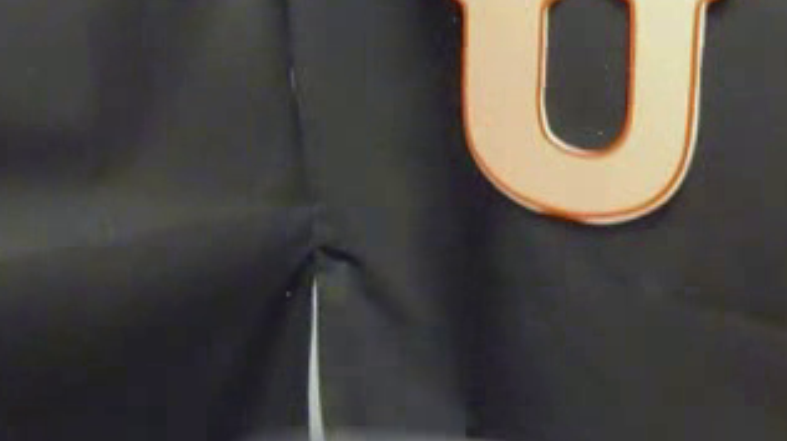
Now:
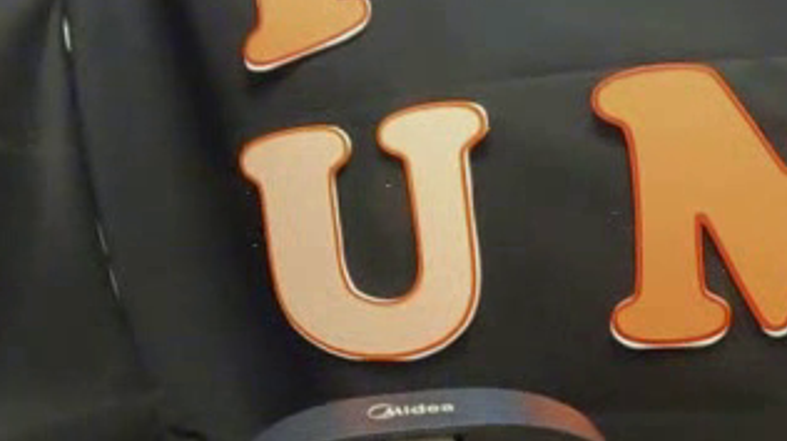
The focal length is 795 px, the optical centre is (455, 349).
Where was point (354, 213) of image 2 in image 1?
[564, 50]
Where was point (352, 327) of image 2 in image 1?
[539, 174]
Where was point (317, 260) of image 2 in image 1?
[514, 94]
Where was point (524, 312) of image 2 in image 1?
[735, 198]
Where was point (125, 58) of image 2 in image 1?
out of view
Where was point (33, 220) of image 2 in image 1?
[215, 21]
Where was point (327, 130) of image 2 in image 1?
out of view
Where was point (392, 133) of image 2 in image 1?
out of view
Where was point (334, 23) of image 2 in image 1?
out of view
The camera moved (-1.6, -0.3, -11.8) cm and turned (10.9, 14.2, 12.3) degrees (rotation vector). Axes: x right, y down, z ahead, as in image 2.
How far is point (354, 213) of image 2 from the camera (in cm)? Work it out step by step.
Same point in image 1: (564, 50)
Lens distortion: too large to triangulate
Depth by eye ≈ 93.1 cm
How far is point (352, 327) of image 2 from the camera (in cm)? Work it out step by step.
Same point in image 1: (539, 174)
Lens distortion: too large to triangulate
Depth by eye ≈ 95.5 cm
